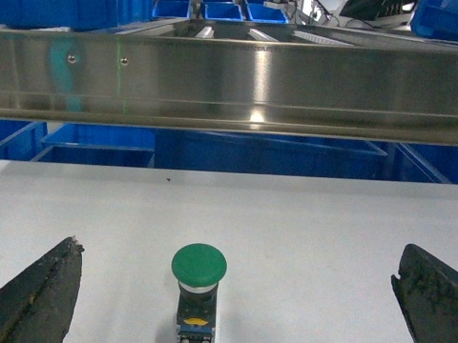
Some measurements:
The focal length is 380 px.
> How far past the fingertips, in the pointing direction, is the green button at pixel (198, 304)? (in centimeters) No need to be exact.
10cm
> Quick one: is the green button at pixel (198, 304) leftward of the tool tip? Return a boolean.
True
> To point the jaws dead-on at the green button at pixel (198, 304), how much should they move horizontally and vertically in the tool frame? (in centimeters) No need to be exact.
Left: 1cm, then down: 14cm
